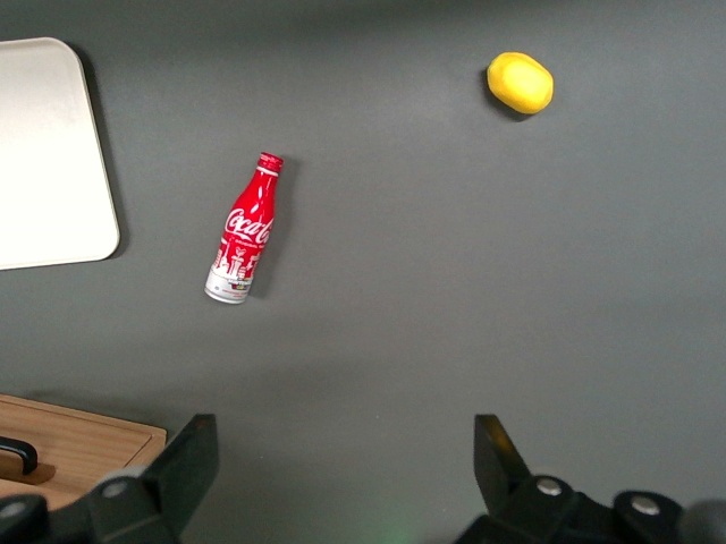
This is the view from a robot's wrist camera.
At full length, the yellow lemon measures close to 0.084 meters.
A gripper closing on the red cola bottle needs an opening of about 0.054 meters.
The cabinet has a depth from the camera of 0.557 meters.
Measured in 3D, the distance from the red cola bottle located at (242,231) to the cabinet located at (68,442) is 0.358 meters.
Along the camera's viewing axis, the yellow lemon is 0.500 meters out.
The red cola bottle has a depth from the camera of 0.527 meters.
